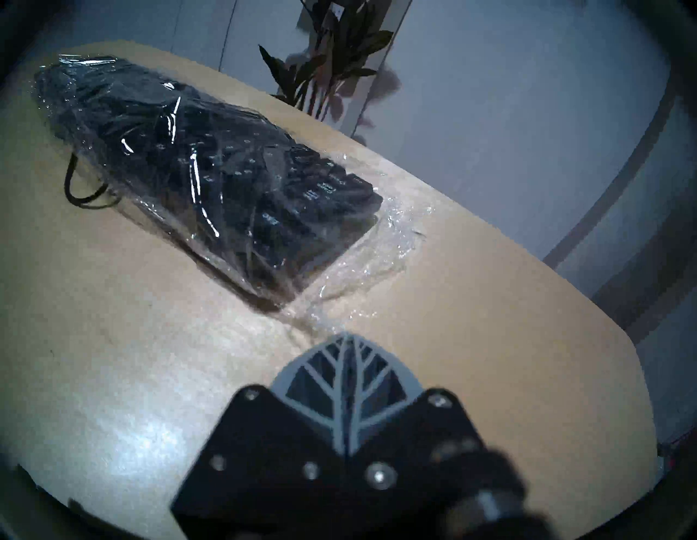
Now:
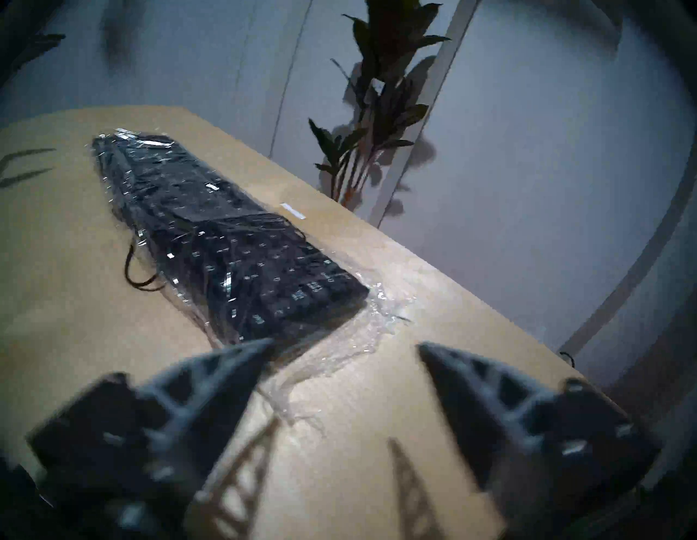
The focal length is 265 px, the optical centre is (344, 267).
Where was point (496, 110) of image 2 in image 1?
[462, 42]
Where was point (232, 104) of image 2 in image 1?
[172, 41]
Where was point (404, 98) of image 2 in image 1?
[366, 24]
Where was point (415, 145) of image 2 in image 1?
[378, 75]
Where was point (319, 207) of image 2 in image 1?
[296, 119]
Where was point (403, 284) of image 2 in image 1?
[406, 200]
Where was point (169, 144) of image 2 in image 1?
[114, 60]
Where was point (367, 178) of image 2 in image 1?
[327, 112]
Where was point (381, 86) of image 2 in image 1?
[340, 10]
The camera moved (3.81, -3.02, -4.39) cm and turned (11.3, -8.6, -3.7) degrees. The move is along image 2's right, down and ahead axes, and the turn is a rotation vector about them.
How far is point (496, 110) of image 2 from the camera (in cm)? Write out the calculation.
Same point in image 1: (462, 42)
Lens distortion: too large to triangulate
Depth ≈ 130.0 cm
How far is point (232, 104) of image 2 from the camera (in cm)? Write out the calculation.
Same point in image 1: (172, 41)
Lens distortion: too large to triangulate
Depth ≈ 235.2 cm
